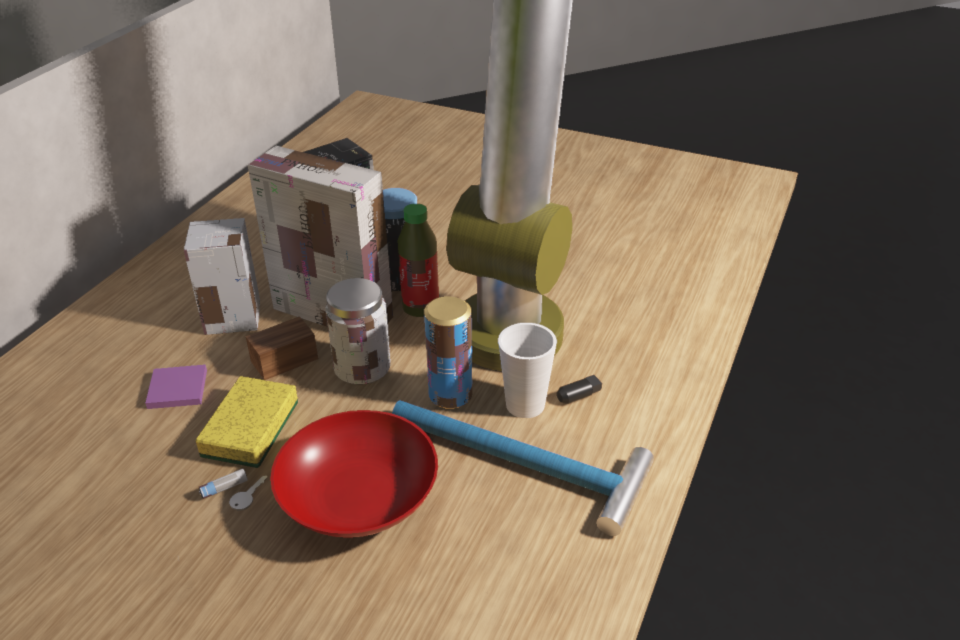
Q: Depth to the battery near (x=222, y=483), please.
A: roughly 984 mm
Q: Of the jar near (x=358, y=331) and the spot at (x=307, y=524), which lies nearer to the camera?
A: the spot at (x=307, y=524)
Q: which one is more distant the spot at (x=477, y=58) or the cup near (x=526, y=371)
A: the spot at (x=477, y=58)
